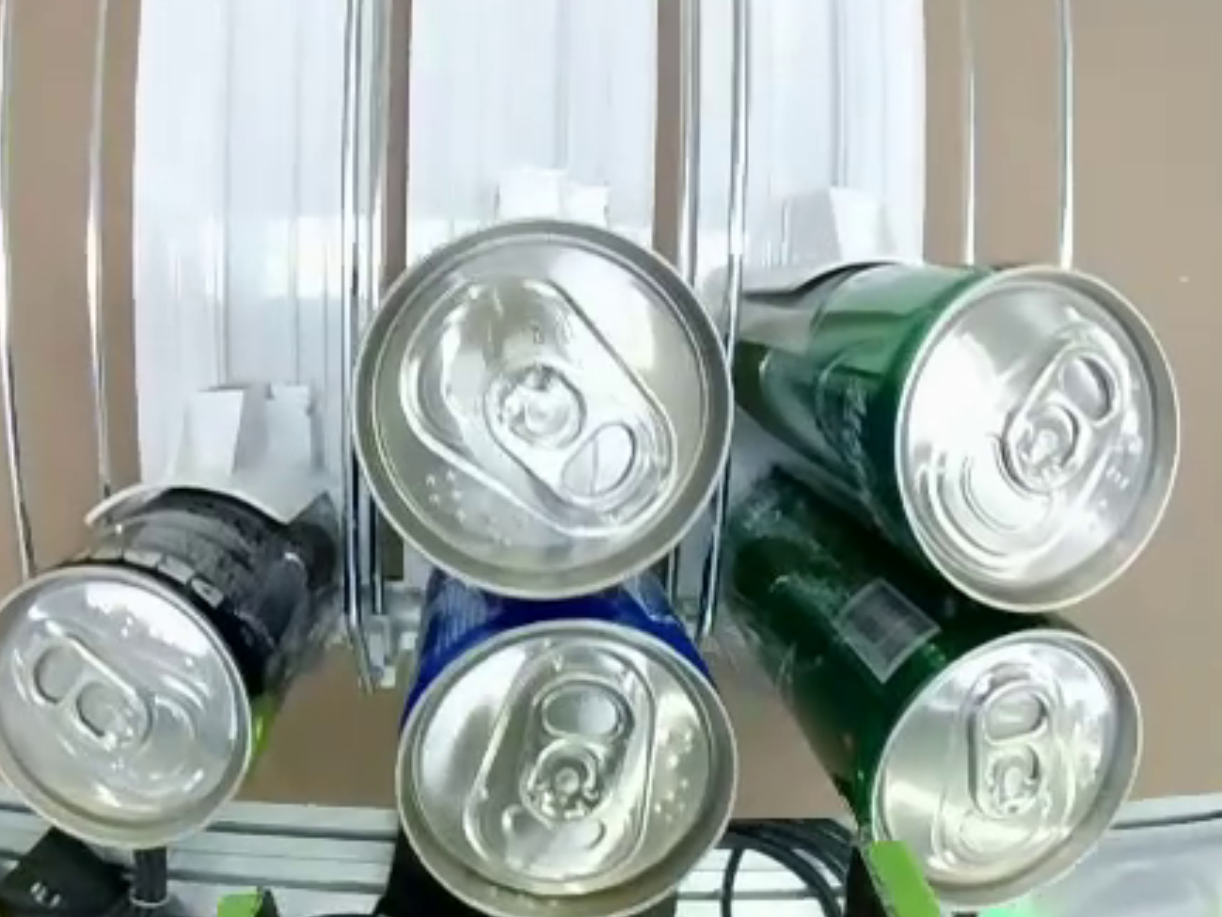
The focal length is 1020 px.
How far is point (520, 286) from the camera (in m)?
0.130
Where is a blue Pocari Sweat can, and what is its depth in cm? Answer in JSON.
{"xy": [565, 768], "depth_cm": 15.0}
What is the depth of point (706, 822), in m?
0.152
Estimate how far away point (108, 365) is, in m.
0.272
